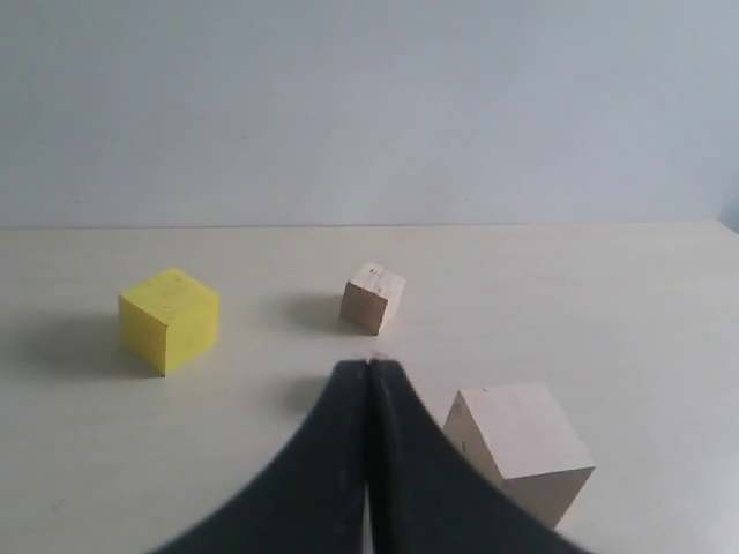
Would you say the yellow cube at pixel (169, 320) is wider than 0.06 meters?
yes
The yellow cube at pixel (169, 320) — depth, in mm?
474 millimeters
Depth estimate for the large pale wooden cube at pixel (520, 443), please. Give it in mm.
413 millimeters
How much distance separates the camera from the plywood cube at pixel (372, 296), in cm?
58.2 centimeters
